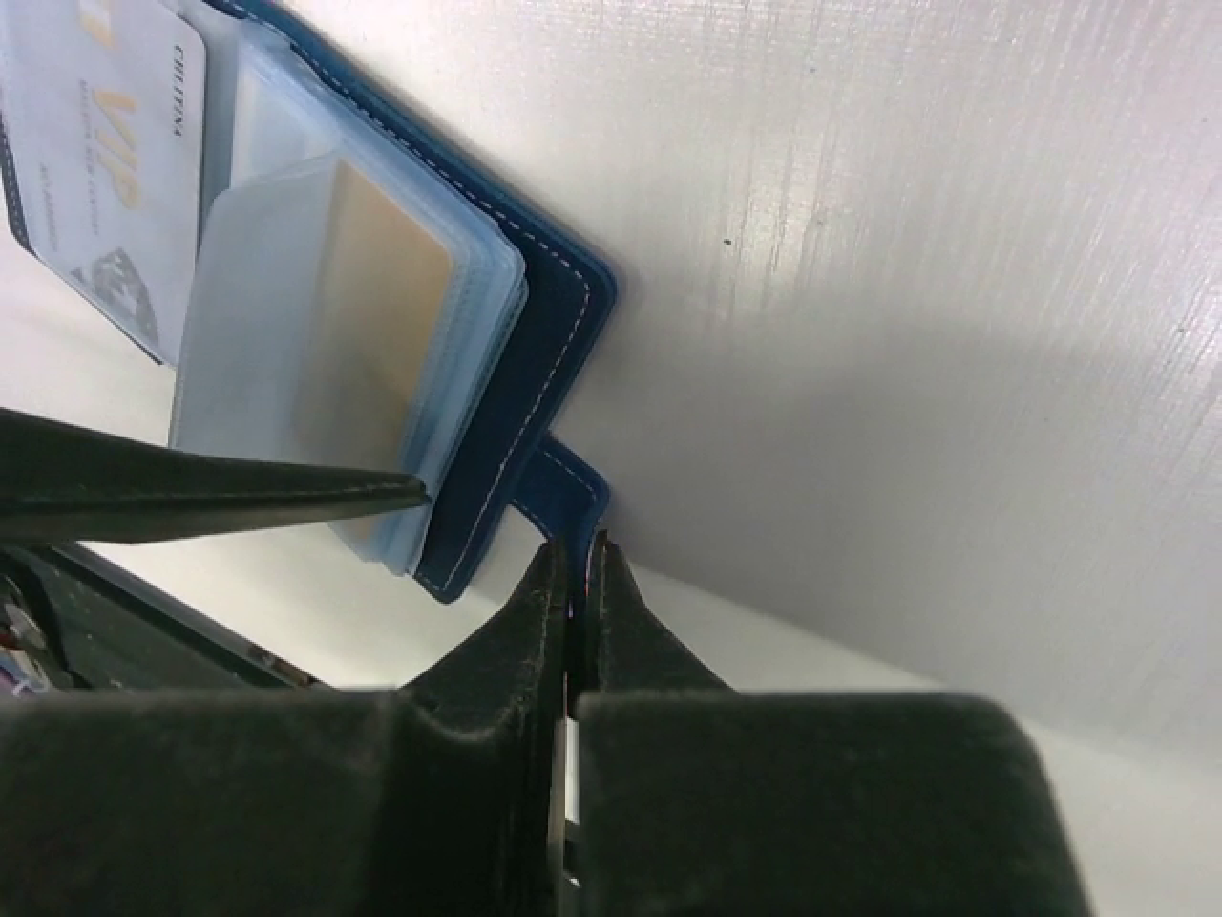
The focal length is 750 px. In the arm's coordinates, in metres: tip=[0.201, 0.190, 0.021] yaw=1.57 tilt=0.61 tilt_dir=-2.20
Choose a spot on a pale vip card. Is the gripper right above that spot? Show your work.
Pale vip card: pixel (104, 75)
Where the gripper would land: (607, 539)
Error right in the image ≈ -0.105 m
Error up in the image ≈ 0.086 m
Image right, in the arm's axes = (cos(yaw), sin(yaw)) = (cos(1.57), sin(1.57)) = (0.001, 1.000)
Image up, in the arm's axes = (-sin(yaw), cos(yaw)) = (-1.000, 0.001)
Move = error right × image right + error up × image up = -0.105 × (0.001, 1.000) + 0.086 × (-1.000, 0.001) = (-0.086, -0.105) m
Goal = tip + move = (0.201, 0.190) + (-0.086, -0.105) = (0.115, 0.085) m
Length of the move = √((-0.086)² + (-0.105)²) = 0.136 m
Lined up (within 0.02 m)? 0.136 ≥ 0.02, so no
